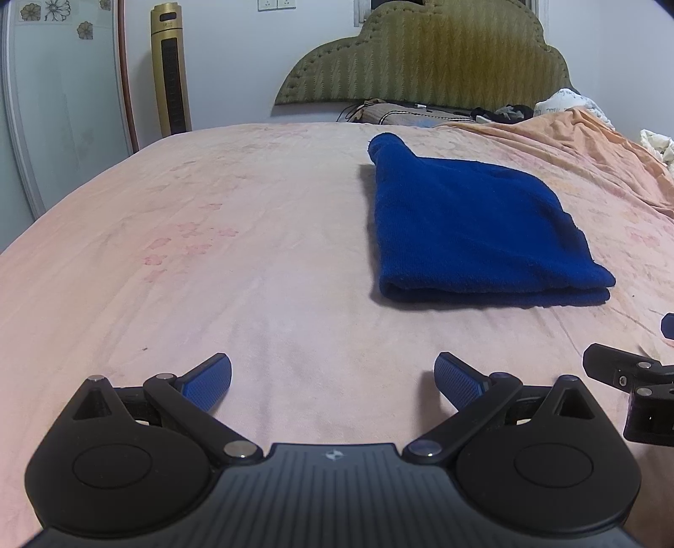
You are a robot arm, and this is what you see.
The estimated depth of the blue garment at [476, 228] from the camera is 22.7 cm.
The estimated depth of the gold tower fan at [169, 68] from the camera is 90.1 cm.
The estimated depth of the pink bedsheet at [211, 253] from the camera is 24.6 cm.
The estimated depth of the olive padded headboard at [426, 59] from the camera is 121.6 cm.
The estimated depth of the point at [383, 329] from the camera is 18.5 cm.
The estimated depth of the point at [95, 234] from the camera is 27.4 cm.
